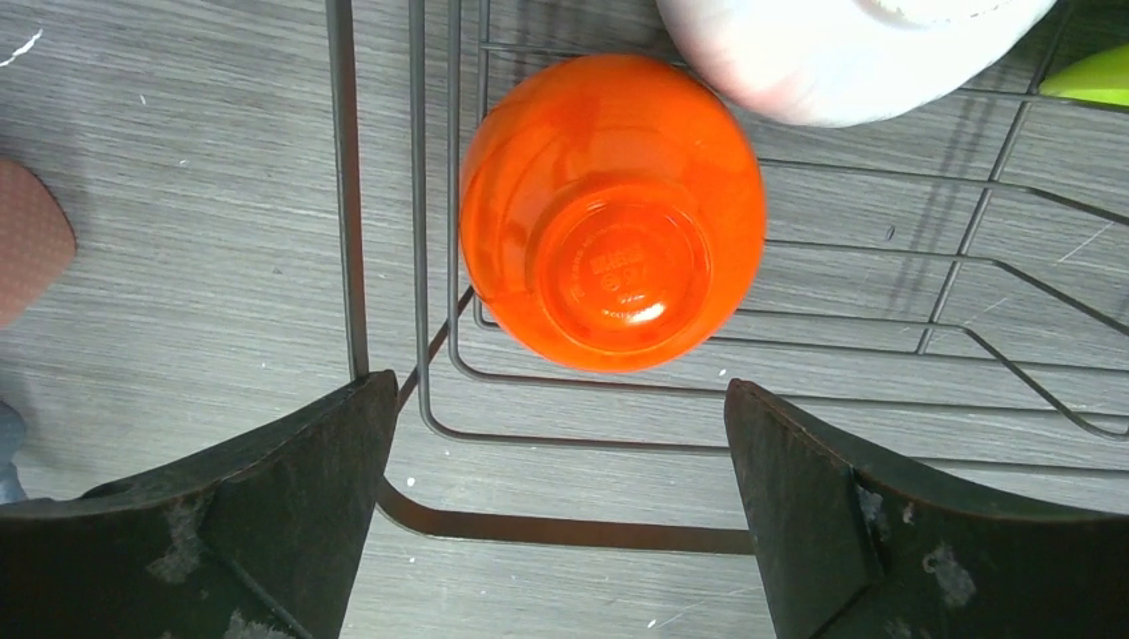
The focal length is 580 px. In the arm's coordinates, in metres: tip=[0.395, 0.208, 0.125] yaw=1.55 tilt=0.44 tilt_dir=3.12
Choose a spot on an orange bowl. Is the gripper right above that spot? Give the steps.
Orange bowl: pixel (613, 218)
Spot straight below the gripper: (557, 339)
Gap right in the picture ≈ 0.015 m
Gap up in the picture ≈ 0.037 m
Picture right, in the arm's axes = (cos(yaw), sin(yaw)) = (cos(1.55), sin(1.55)) = (0.021, 1.000)
Picture up, in the arm's axes = (-sin(yaw), cos(yaw)) = (-1.000, 0.021)
Move = gap right × picture right + gap up × picture up = 0.015 × (0.021, 1.000) + 0.037 × (-1.000, 0.021) = (-0.037, 0.016) m
Goal = tip + move = (0.395, 0.208) + (-0.037, 0.016) = (0.358, 0.224) m
Length of the move = √((-0.037)² + 0.016²) = 0.040 m
Lined up (within 0.02 m)? 0.040 ≥ 0.02, so no
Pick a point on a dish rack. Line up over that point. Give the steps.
Dish rack: pixel (981, 358)
Spot straight below the gripper: (557, 339)
Gap right in the picture ≈ 0.204 m
Gap up in the picture ≈ -0.054 m
Picture right, in the arm's axes = (cos(yaw), sin(yaw)) = (cos(1.55), sin(1.55)) = (0.021, 1.000)
Picture up, in the arm's axes = (-sin(yaw), cos(yaw)) = (-1.000, 0.021)
Move = gap right × picture right + gap up × picture up = 0.204 × (0.021, 1.000) + (-0.054) × (-1.000, 0.021) = (0.058, 0.203) m
Goal = tip + move = (0.395, 0.208) + (0.058, 0.203) = (0.453, 0.411) m
Length of the move = √(0.058² + 0.203²) = 0.211 m
Already lined up (within 0.02 m)? 0.211 ≥ 0.02, so no
